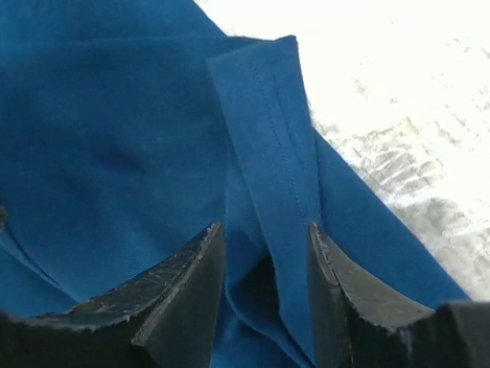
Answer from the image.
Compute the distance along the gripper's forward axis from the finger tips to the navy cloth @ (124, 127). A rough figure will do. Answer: In the pointing direction, the distance still to close between the jaws and the navy cloth @ (124, 127) is 6 centimeters.
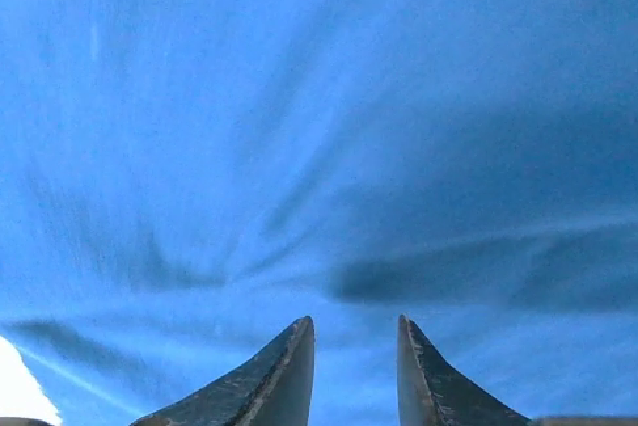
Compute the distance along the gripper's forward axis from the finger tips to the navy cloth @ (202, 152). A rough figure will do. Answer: In the pointing direction, the distance still to close between the jaws and the navy cloth @ (202, 152) is 4 centimeters.
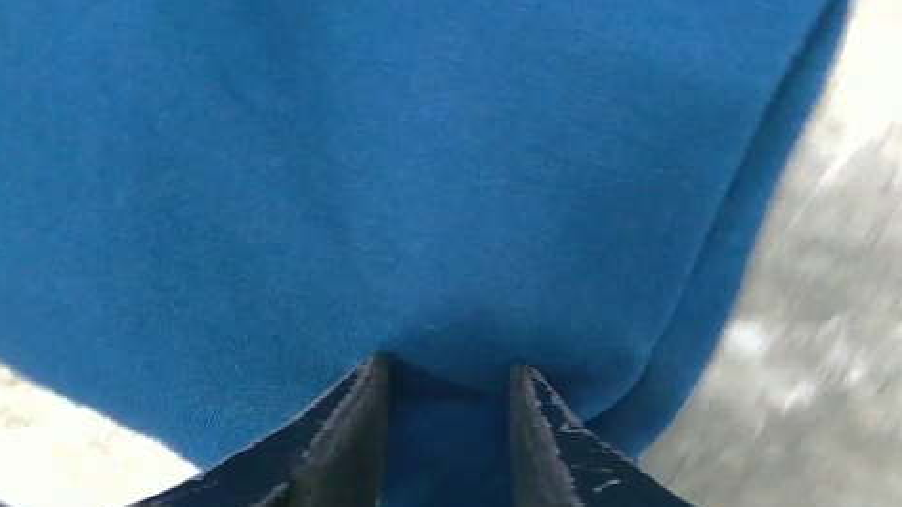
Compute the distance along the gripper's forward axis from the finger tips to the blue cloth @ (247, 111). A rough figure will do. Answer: In the pointing direction, the distance still to close between the jaws and the blue cloth @ (247, 111) is 4 centimeters.
